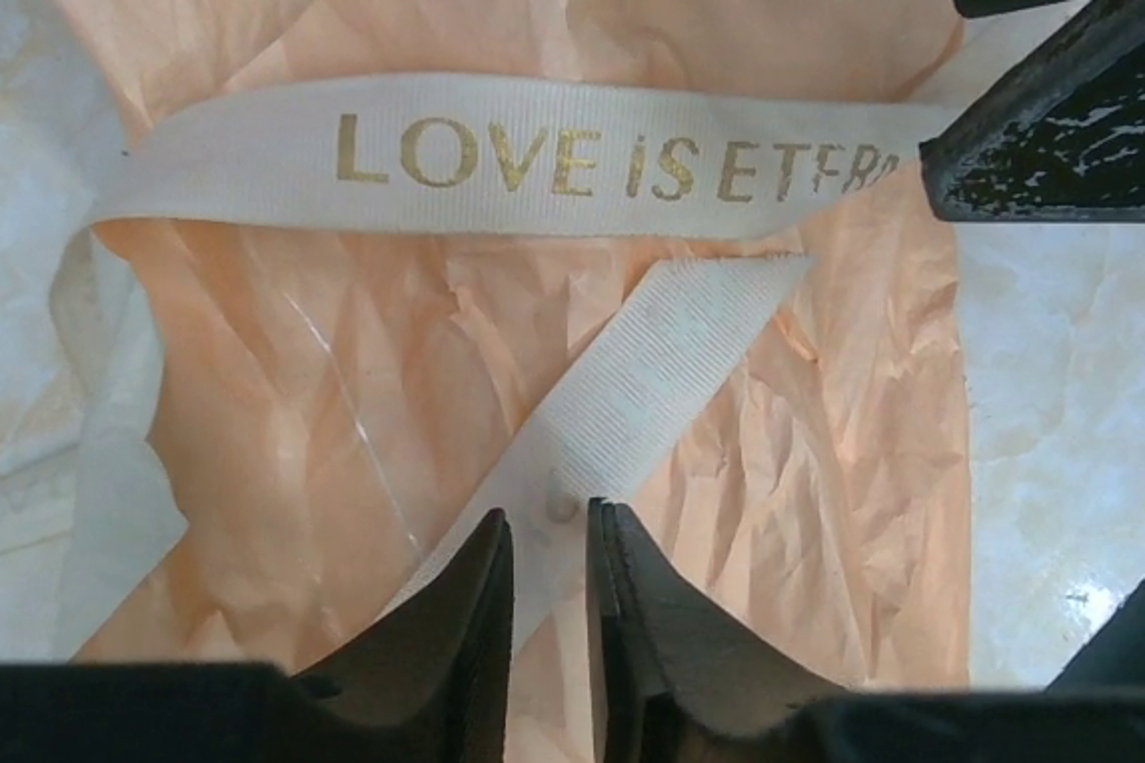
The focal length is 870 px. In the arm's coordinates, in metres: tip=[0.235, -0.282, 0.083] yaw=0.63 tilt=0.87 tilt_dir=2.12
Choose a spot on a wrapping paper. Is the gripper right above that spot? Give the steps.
Wrapping paper: at (366, 348)
Where the gripper would land: (554, 517)
Gap right in the picture ≈ -0.034 m
Gap up in the picture ≈ 0.031 m
Picture right, in the arm's axes = (cos(yaw), sin(yaw)) = (cos(0.63), sin(0.63)) = (0.808, 0.589)
Picture up, in the arm's axes = (-sin(yaw), cos(yaw)) = (-0.589, 0.808)
Move = gap right × picture right + gap up × picture up = -0.034 × (0.808, 0.589) + 0.031 × (-0.589, 0.808) = (-0.046, 0.005) m
New position = tip + move = (0.235, -0.282) + (-0.046, 0.005) = (0.189, -0.277) m
Length of the move = √((-0.046)² + 0.005²) = 0.046 m
Lined up (within 0.02 m)? 0.046 ≥ 0.02, so no
